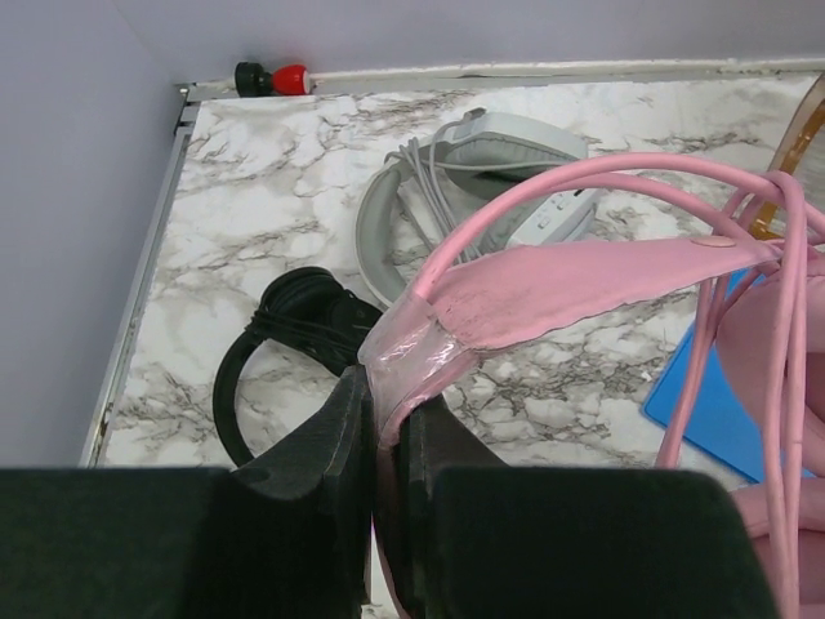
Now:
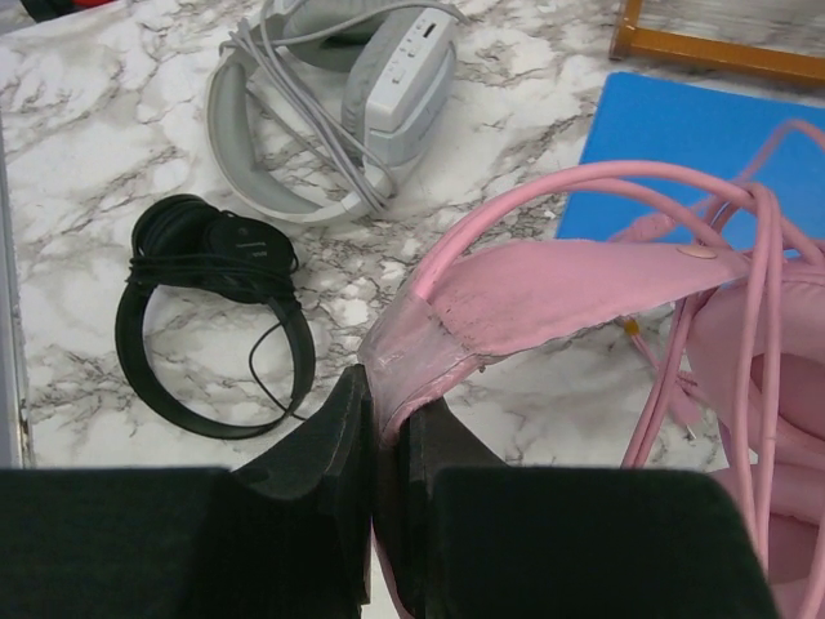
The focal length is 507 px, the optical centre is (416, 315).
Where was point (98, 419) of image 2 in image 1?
[172, 443]
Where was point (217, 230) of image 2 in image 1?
[339, 307]
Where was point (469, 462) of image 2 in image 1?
on the gripper
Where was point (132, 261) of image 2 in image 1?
[256, 312]
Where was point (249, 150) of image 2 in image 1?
[384, 243]
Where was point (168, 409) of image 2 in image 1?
[239, 455]
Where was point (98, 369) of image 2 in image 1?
[188, 397]
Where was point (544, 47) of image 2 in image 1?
[672, 223]
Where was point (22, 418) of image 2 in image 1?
[104, 420]
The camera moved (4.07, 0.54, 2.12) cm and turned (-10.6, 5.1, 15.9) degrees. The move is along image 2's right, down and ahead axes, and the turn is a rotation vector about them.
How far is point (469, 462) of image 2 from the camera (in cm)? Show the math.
Same point in image 1: it moves with the camera, so can't triangulate
Estimated depth ≈ 7.8 cm
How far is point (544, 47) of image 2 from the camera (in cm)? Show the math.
Same point in image 1: (672, 223)
Lens distortion: small
Without the rotation = (672, 223) rotated by (10.6, -5.1, -15.9) degrees = (584, 64)
Parallax in x = 584 − 544 = 40 px
Pixels from centre = 584 − 416 = 168 px
Depth = (focal length × move right − pixels from centre × move ahead) ÷ parallax = (507 × 4.07 − 168 × 2.12) ÷ 40 = (2063.49 − 356.16) ÷ 40 = 1707.33 ÷ 40 = 42.7 cm
